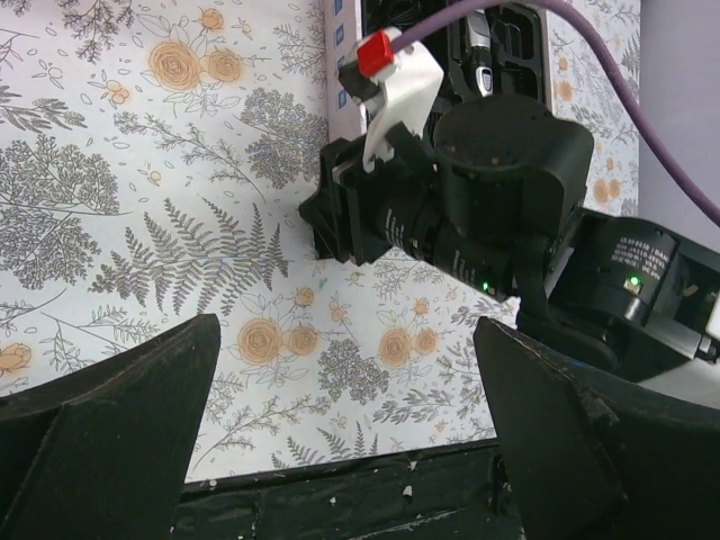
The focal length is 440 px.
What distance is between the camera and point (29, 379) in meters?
0.300

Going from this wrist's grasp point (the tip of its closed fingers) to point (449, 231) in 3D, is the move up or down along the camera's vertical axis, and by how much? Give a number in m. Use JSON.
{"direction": "up", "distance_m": 0.044}

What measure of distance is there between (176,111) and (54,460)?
1.122 feet

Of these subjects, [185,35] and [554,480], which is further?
[185,35]

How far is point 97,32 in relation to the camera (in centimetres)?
32.7

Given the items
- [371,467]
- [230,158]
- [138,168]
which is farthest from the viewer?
[371,467]

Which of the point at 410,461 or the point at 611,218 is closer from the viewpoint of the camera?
the point at 611,218

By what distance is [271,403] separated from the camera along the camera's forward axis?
38.9cm

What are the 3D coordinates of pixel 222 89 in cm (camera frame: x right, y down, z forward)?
(-11.0, -15.8, 37.4)

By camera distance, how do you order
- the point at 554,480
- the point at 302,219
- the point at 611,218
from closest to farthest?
1. the point at 554,480
2. the point at 611,218
3. the point at 302,219

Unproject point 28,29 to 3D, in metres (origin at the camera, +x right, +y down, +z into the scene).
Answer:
(-0.226, -0.171, 0.306)

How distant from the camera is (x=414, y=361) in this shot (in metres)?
0.473

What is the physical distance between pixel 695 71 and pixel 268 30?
715 millimetres

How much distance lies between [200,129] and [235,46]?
0.275ft

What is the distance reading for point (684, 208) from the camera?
2.308 feet

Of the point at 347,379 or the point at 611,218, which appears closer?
the point at 611,218

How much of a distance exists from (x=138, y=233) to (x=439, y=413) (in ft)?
1.162

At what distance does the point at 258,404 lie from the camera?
38.3 centimetres

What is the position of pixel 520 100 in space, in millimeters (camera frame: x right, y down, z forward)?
(82, -84, 212)

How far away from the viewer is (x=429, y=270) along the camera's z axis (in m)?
0.487

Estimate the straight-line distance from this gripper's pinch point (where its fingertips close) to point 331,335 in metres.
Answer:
0.276

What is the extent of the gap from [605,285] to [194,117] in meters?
0.324

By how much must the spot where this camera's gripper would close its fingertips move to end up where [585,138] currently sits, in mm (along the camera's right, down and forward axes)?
(106, -78, 45)

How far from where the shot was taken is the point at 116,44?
0.333m

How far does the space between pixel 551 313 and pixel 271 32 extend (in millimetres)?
343

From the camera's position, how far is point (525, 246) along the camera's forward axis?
0.746 ft

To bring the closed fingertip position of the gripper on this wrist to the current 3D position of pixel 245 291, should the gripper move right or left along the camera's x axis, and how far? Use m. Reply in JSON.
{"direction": "left", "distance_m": 0.089}
